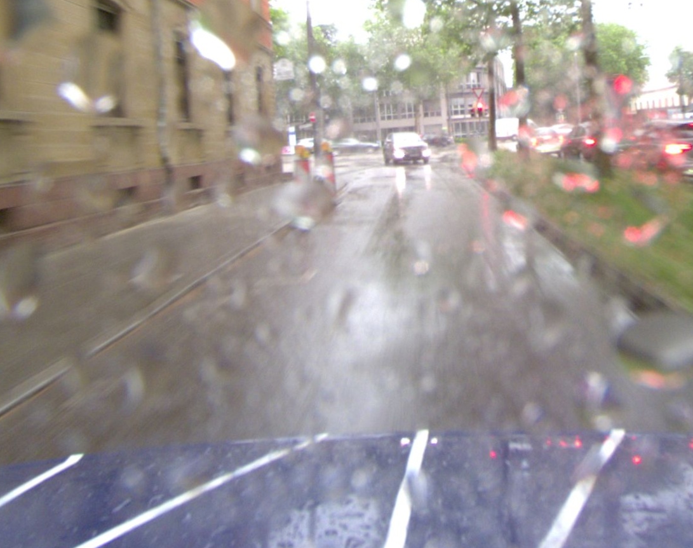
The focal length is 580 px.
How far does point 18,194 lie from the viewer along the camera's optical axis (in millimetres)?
7777

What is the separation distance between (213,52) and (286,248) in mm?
6950

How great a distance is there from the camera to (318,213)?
13.5 m

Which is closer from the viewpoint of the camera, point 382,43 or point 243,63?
point 243,63

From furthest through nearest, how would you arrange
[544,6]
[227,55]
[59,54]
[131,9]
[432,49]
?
[432,49]
[544,6]
[227,55]
[131,9]
[59,54]

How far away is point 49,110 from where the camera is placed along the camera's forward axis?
8264 mm

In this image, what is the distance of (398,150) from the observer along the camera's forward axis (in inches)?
1135

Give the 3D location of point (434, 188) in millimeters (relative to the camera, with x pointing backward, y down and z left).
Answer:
(-16627, -2474, -2596)

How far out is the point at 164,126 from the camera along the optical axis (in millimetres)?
11773

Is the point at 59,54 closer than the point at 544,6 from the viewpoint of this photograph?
Yes

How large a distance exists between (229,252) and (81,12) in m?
4.35

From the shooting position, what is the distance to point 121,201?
409 inches

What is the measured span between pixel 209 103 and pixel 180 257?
663cm

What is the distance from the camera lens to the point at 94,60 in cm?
1004

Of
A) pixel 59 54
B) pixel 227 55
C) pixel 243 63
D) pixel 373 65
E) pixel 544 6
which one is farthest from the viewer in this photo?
pixel 373 65

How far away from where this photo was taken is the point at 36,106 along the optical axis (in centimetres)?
802

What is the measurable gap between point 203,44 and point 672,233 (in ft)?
37.7

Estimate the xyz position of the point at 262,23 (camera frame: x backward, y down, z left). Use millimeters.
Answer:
(-18303, -8166, 2817)

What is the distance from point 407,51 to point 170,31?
6374cm

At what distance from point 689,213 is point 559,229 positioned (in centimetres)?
182

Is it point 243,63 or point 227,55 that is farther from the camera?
point 243,63

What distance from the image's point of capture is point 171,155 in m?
12.1

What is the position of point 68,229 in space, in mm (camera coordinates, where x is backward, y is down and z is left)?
(-8772, -709, 3838)
